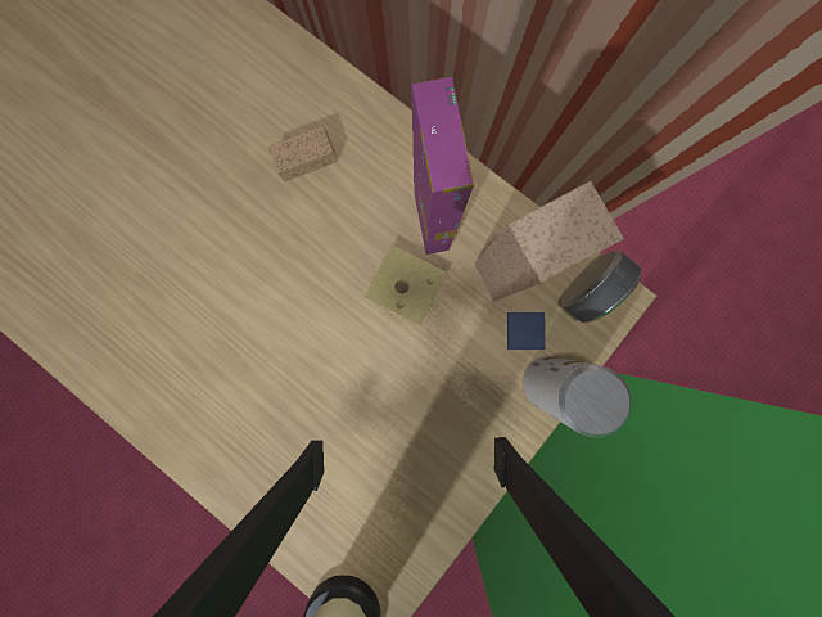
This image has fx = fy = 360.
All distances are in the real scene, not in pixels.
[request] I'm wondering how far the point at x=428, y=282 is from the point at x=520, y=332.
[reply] around 0.13 metres
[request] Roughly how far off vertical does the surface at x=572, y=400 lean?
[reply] around 89 deg
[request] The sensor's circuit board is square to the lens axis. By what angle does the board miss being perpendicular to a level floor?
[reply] around 86 deg
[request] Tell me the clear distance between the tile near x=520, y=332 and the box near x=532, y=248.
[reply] around 0.02 metres
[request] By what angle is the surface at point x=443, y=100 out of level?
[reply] around 0 deg
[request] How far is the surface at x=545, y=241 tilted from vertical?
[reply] around 90 deg
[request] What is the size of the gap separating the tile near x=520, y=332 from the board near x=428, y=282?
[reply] around 0.09 metres
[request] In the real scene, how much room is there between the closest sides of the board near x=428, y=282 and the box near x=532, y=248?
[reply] around 0.04 metres
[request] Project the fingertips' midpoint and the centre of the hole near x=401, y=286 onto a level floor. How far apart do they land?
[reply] around 0.11 metres
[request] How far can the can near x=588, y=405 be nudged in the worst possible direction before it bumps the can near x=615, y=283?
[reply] around 0.05 metres
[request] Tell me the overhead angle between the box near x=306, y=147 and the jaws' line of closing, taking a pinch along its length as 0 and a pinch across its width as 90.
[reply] around 20 deg
